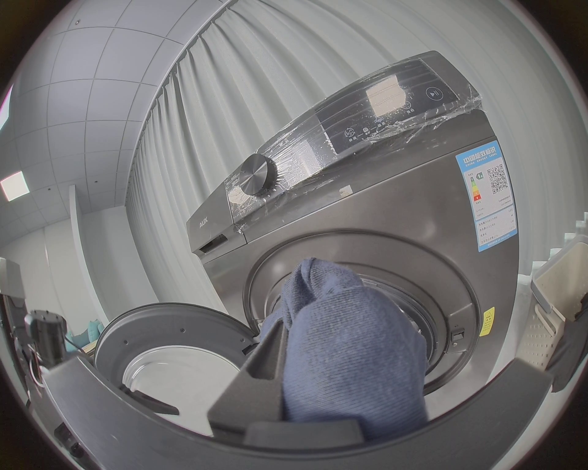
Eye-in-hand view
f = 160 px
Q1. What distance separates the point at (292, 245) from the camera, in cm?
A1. 23.7 cm.

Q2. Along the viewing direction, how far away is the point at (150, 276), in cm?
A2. 222.6 cm.

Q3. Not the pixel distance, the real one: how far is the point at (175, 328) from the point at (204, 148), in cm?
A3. My estimate is 115.6 cm.

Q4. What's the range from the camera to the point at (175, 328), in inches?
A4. The point at (175, 328) sits about 9.5 in away.

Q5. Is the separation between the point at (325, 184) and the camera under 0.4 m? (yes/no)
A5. Yes

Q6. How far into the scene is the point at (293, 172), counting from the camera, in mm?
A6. It's about 191 mm away.

